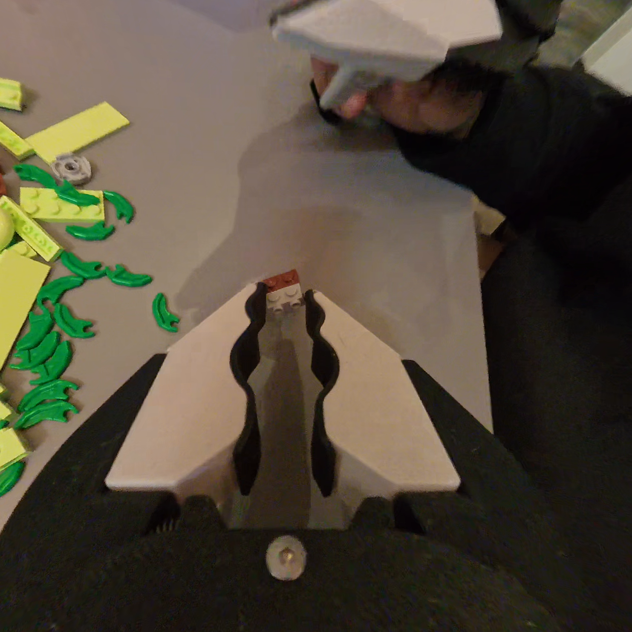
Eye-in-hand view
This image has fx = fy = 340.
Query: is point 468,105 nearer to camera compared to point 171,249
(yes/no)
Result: no
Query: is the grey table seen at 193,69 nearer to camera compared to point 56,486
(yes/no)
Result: no
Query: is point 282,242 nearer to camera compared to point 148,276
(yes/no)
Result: no
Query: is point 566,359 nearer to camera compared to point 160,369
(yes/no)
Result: no
